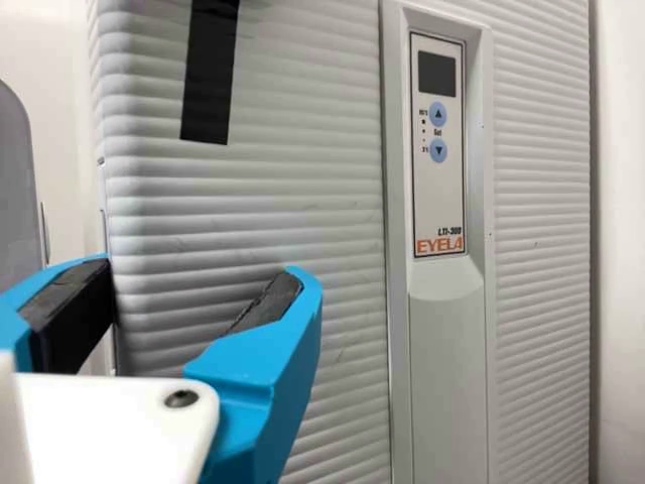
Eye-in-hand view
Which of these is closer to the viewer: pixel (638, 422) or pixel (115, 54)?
Pixel (115, 54)
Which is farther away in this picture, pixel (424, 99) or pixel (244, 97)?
Pixel (424, 99)
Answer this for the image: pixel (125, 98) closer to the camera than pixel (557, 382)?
Yes
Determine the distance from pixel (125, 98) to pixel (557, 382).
About 26.6 cm
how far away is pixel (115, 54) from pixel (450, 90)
About 14.7 cm
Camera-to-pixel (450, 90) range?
About 21.9 cm
